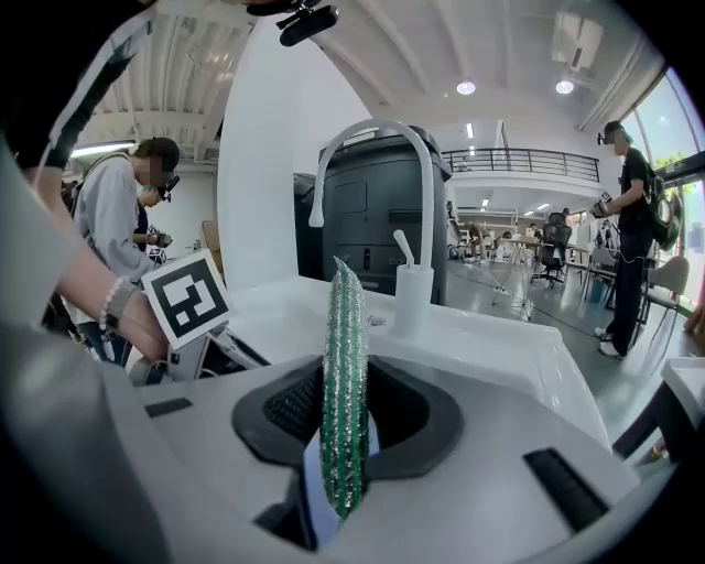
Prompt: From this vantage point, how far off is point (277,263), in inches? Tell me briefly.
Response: The depth is 21.9 inches.

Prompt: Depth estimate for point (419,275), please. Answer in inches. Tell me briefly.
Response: Roughly 8.9 inches.

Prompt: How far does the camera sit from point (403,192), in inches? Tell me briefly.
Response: The camera is 21.3 inches from point (403,192).

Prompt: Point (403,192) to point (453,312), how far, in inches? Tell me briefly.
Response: My estimate is 17.8 inches.

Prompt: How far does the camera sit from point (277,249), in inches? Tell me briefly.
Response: 21.7 inches from the camera.

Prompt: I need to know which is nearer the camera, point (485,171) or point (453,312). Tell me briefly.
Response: Point (453,312) is closer.

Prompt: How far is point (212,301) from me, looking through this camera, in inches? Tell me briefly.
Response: The depth is 4.5 inches.

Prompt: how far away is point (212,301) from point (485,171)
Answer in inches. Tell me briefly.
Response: Approximately 249.8 inches.

